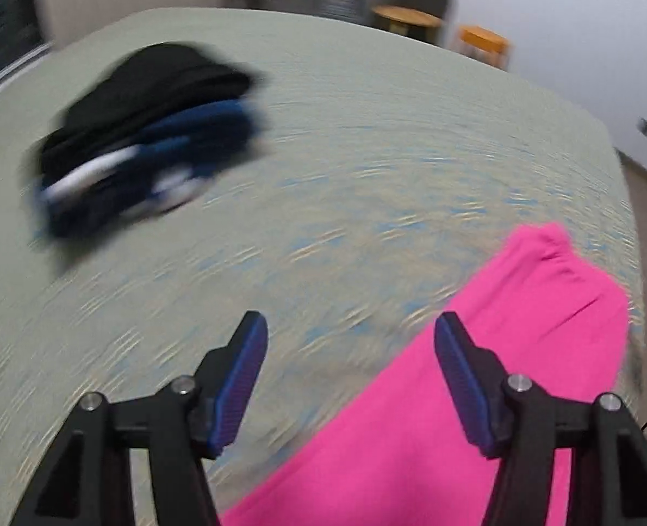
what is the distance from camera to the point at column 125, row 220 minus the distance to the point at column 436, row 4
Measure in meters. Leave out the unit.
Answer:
-1.183
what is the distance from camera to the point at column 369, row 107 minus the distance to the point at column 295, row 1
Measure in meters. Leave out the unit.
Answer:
-1.470
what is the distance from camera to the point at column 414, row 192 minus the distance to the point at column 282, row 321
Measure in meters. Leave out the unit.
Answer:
0.086
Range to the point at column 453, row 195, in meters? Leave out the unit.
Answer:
0.365
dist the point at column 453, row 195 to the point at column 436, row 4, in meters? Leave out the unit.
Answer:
1.967
